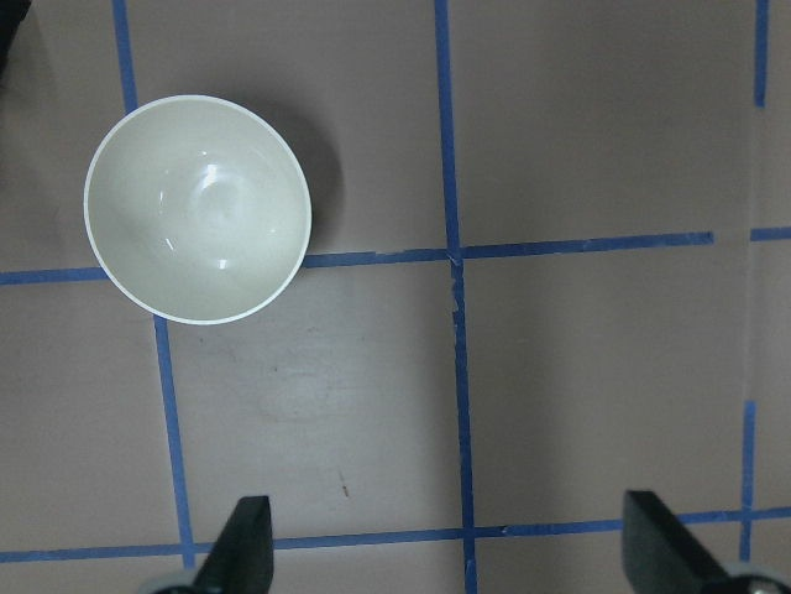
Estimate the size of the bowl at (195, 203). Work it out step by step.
Physical span ~ 15.4 cm
Edges: (197, 95), (197, 323)
Span in pixels = 323 - 95 = 228 px
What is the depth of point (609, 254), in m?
0.458
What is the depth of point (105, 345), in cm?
46.6
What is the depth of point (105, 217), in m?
0.399
